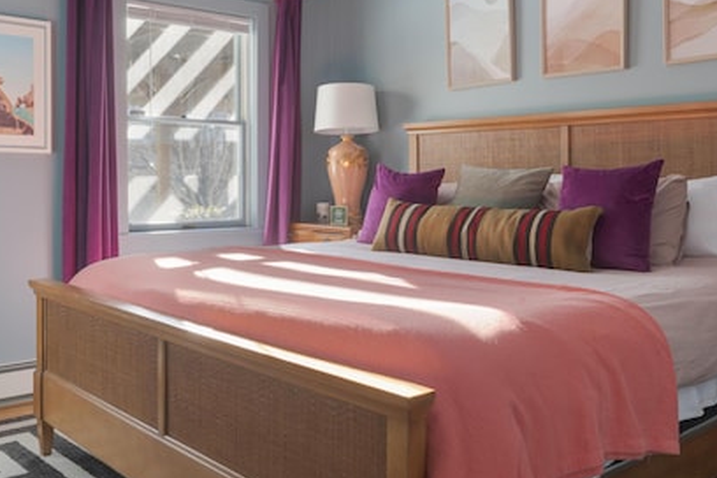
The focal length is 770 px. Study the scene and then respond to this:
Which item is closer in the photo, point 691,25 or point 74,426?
point 74,426

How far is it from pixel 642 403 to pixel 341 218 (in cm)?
266

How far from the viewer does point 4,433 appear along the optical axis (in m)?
3.24

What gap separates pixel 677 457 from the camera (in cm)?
222

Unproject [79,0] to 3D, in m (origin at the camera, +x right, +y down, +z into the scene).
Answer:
(-1.42, -1.21, 3.77)

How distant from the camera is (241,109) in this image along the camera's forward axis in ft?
15.2

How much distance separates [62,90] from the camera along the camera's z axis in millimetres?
3787

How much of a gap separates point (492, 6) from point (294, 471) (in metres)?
2.97

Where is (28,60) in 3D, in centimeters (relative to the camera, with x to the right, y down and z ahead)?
(-161, -87, 364)

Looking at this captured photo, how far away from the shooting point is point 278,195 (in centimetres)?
465

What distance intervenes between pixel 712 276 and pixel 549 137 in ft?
4.35

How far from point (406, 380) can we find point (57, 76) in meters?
2.91

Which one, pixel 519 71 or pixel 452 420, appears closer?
pixel 452 420

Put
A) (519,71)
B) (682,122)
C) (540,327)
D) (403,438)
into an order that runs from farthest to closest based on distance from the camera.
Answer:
1. (519,71)
2. (682,122)
3. (540,327)
4. (403,438)

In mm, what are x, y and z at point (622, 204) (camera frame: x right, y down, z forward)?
(951, -126, 2797)

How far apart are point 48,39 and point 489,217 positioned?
2346mm

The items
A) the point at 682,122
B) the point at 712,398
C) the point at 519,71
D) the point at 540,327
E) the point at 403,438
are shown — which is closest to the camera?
the point at 403,438

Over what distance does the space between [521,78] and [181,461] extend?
2671 mm

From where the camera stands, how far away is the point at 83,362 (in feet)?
8.84

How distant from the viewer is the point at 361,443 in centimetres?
161

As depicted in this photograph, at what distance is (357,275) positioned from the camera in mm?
2561

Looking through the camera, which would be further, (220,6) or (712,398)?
(220,6)

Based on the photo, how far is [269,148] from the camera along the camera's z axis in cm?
467
